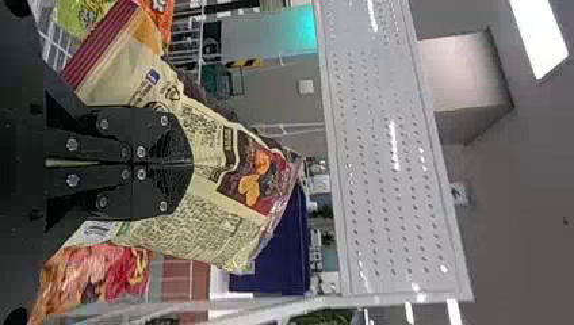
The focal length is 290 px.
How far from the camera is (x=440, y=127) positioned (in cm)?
252.6

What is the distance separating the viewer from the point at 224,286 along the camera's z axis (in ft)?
4.055

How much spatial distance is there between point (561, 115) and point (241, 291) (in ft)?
6.854

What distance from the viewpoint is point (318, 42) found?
23.23 inches

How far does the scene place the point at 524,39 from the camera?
2.016m

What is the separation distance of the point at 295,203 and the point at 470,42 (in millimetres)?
2137

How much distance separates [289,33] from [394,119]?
216.0 centimetres

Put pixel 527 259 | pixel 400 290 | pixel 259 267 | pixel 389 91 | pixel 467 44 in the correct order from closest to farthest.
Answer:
pixel 400 290, pixel 389 91, pixel 259 267, pixel 527 259, pixel 467 44

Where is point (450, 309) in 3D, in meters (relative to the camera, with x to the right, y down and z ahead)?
(1.779, 1.662, 3.266)

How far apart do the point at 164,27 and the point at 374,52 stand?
421 mm

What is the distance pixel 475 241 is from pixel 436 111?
4.810 feet

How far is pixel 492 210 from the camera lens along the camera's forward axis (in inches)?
100.34

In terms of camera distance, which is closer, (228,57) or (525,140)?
(525,140)

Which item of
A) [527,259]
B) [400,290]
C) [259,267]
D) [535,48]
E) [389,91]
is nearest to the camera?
[400,290]

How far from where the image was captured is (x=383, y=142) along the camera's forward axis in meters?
0.505

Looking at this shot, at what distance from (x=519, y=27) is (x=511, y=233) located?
5.069 ft

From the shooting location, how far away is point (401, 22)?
0.585 m

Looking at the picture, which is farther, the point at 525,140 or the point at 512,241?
the point at 512,241

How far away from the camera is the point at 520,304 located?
2.242 meters

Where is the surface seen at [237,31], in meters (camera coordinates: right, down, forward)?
(-0.447, -1.075, 2.432)

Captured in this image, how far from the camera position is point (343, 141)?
0.515m

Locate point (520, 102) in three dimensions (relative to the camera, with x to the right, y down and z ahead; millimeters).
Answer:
(1658, -427, 2107)

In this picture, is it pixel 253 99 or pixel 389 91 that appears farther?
pixel 253 99
